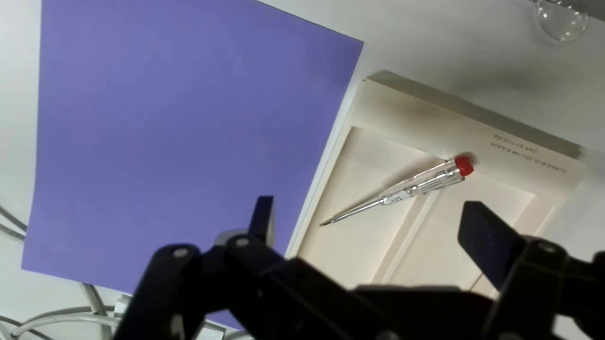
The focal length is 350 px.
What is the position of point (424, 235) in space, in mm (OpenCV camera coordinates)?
(114, 61, 330)

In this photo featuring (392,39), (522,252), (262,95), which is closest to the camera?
(522,252)

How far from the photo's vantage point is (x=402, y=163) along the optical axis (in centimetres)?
30.5

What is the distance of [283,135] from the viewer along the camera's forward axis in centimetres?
30.9

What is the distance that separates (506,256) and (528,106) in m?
0.207

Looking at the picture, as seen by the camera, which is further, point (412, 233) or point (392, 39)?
point (412, 233)

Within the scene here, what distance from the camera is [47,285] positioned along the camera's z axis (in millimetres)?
404

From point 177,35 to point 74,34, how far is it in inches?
3.53

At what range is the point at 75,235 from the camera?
37.1cm

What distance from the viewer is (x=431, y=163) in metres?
0.302

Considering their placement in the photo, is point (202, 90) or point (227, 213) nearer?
point (202, 90)

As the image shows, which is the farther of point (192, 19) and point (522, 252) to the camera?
point (192, 19)

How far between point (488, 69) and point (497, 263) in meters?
0.198

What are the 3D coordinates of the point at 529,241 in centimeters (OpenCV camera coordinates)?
(7.8, 2.4, 12.0)

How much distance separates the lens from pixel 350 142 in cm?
30.0

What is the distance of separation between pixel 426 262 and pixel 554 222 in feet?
0.389

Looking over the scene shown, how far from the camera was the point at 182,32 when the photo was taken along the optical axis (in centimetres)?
28.5

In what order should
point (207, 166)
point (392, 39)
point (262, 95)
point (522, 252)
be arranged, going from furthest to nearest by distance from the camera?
point (207, 166)
point (262, 95)
point (392, 39)
point (522, 252)

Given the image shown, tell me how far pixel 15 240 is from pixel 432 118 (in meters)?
0.446

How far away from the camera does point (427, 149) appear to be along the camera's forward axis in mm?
272

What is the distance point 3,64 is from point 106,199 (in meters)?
0.148

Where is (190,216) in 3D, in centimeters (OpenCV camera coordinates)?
(-11.5, 4.6, 35.1)

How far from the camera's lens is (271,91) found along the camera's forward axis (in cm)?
29.6
